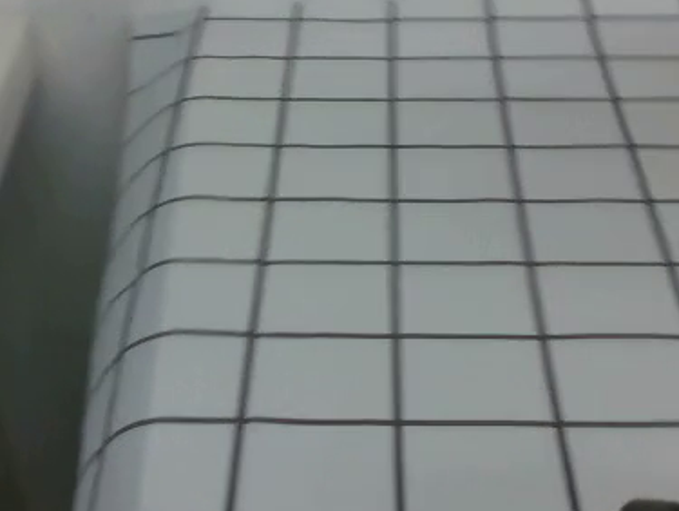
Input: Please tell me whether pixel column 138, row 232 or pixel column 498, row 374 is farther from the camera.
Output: pixel column 138, row 232
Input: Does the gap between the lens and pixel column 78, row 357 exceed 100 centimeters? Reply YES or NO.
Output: NO
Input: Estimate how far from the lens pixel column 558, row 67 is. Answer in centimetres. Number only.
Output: 49.6
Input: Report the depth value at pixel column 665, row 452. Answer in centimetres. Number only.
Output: 31.9
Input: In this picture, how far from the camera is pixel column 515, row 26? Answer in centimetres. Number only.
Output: 52.7
